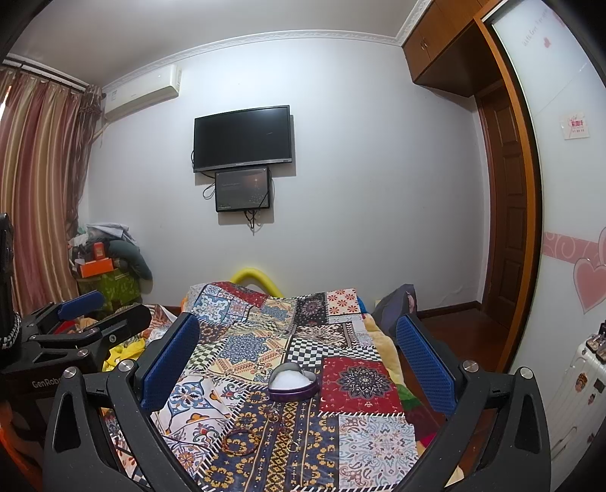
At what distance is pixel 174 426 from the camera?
0.882 ft

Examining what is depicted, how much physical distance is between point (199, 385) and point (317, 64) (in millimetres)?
2080

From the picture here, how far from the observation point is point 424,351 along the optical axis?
8.5cm

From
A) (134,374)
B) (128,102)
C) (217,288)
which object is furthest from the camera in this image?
(128,102)

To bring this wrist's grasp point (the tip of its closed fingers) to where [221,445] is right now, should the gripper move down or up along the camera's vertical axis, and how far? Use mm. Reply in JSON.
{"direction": "down", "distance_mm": 267}

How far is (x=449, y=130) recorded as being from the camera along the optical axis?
1476 mm

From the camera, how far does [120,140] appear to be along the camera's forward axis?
1.545 m

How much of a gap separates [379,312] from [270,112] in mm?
1625

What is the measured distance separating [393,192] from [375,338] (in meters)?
1.242

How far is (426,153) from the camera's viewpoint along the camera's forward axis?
1526mm

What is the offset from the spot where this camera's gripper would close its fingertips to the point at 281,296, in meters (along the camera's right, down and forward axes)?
(-0.105, 0.301, 1.577)

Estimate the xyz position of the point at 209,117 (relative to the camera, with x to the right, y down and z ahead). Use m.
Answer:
(-0.637, -0.992, 1.457)

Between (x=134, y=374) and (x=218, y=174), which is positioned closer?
(x=134, y=374)

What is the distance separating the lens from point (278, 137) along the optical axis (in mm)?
1482

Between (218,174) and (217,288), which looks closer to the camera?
(217,288)

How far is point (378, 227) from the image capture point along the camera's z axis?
1633 millimetres

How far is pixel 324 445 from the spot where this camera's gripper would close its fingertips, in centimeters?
29.7

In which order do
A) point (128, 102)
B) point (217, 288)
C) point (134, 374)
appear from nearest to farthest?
1. point (134, 374)
2. point (217, 288)
3. point (128, 102)

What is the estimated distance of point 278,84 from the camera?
1469 mm

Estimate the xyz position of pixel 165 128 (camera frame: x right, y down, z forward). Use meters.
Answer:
(-1.076, -1.013, 1.536)

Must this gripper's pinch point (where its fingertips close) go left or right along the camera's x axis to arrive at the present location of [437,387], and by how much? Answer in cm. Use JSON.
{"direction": "right", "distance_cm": 5.7}

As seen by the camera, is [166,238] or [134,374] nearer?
[134,374]

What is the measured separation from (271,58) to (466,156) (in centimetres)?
184.2

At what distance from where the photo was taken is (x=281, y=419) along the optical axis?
0.335 meters

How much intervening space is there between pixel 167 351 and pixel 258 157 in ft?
5.216

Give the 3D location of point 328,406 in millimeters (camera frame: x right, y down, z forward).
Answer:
(62, 288, 360)

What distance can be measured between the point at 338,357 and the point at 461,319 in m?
1.769
